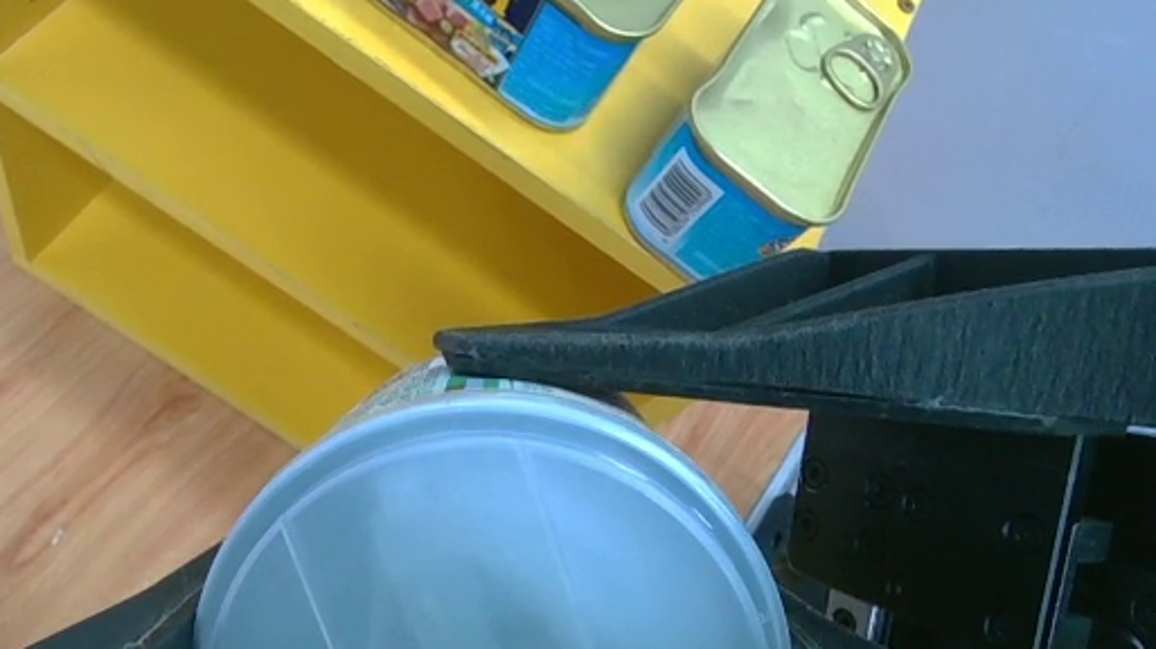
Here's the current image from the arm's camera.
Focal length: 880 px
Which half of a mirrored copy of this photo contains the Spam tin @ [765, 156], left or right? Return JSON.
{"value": "left"}

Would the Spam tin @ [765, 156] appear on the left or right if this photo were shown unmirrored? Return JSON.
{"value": "right"}

